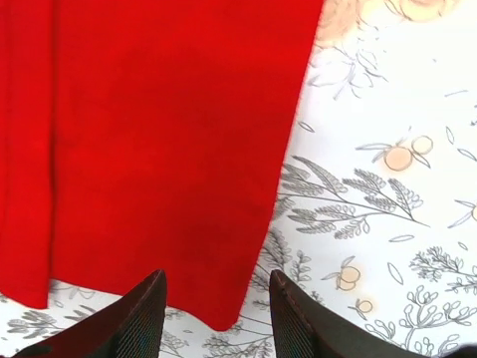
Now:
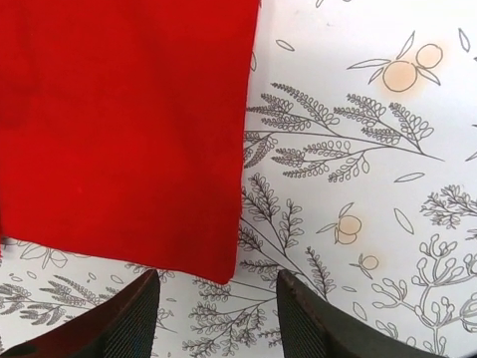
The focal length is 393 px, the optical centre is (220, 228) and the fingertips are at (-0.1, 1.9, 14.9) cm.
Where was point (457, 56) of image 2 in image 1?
[444, 146]
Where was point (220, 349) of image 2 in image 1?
out of view
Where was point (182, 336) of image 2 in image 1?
out of view
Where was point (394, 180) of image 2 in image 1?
[389, 240]
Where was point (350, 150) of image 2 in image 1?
[354, 213]
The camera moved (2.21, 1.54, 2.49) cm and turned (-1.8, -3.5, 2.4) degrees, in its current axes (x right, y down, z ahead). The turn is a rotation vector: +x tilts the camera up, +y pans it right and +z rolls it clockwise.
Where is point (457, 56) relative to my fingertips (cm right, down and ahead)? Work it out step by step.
Same point in image 1: (444, 146)
Lens distortion: small
Without the rotation = (444, 146) rotated by (1.8, 3.5, -2.4) degrees = (475, 119)
Disparity in y = 119 − 56 = 63 px
Pixels from centre = 119 − 228 = -109 px
Depth = (focal length × move down − pixels from centre × move ahead) ÷ disparity = (393 × 1.54 − (-109) × 2.49) ÷ 63 = (605.22 − (-271.41)) ÷ 63 = 876.63 ÷ 63 = 13.9 cm
Right of the camera ≈ 8.5 cm
Down from the camera ≈ -6.2 cm
Offset = (right, down, depth) − fingertips = (8.5, -6.2, 13.9) − (-0.1, 1.9, 14.9) = (8.6, -8.1, -1.0) cm
Would the fingertips close on that exact spot? no
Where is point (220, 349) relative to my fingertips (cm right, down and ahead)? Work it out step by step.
Same point in image 1: out of view, so can't triangulate
Estimated depth ≈ 20.4 cm
Right of the camera = (x − centre x) × depth ÷ focal length = (220 − 220) × 20.4 ÷ 393 = 0.0 cm
Down from the camera = (y − centre y) × depth ÷ focal length = (349 − 228) × 20.4 ÷ 393 = 6.3 cm
Offset = (right, down, depth) − fingertips = (0.0, 6.3, 20.4) − (-0.1, 1.9, 14.9) = (0.1, 4.4, 5.5) cm
Would the fingertips close on that exact spot? no
